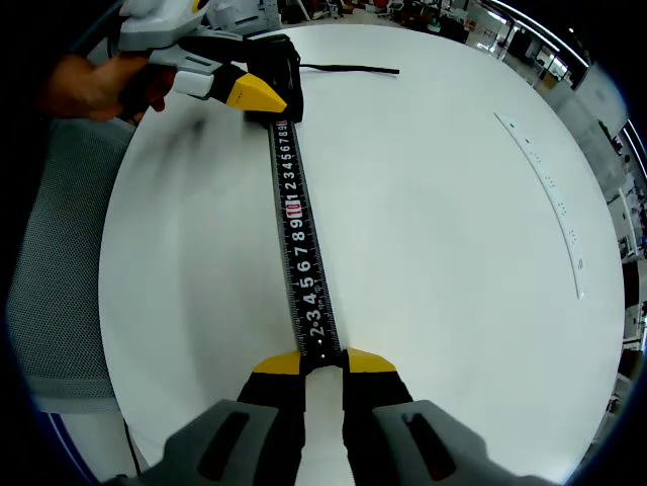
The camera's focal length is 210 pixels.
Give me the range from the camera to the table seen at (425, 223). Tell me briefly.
Relative to the camera, the table seen at (425, 223) sits at a depth of 0.147 m.

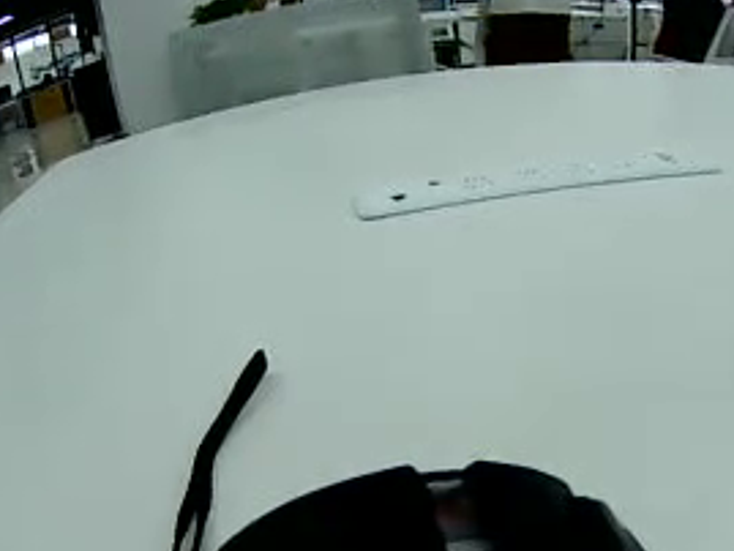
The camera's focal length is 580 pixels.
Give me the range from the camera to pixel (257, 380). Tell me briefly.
Relative to the camera, pixel (257, 380) sits at a depth of 0.235 m.

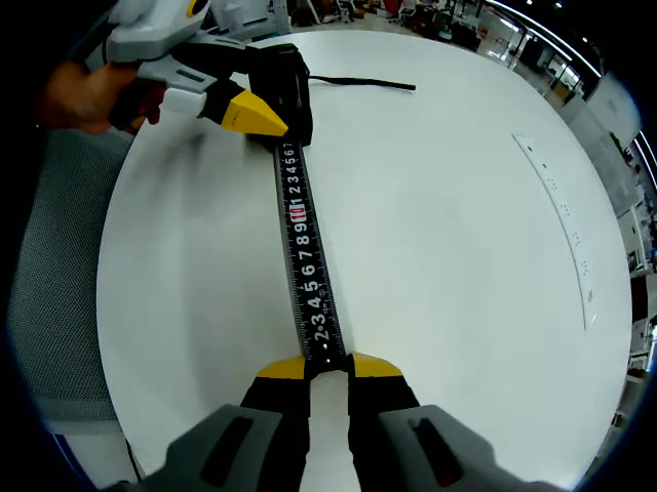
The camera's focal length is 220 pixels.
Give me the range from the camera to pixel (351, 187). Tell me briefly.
Relative to the camera, pixel (351, 187) sits at a depth of 0.159 m.

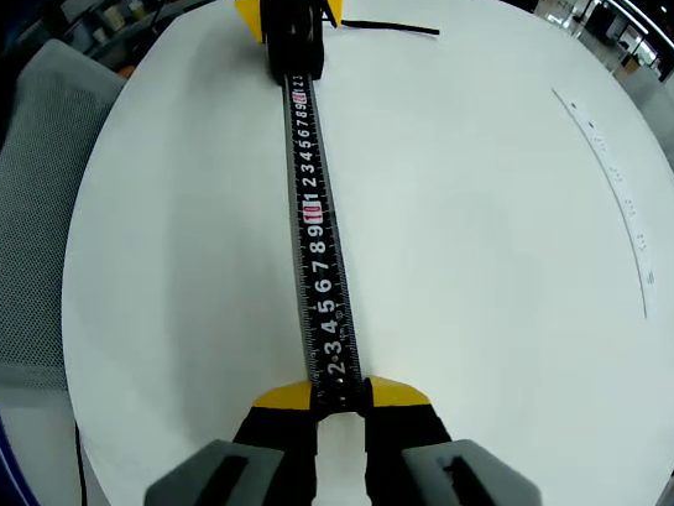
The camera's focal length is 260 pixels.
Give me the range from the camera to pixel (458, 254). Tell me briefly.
Relative to the camera, pixel (458, 254) sits at a depth of 0.140 m.

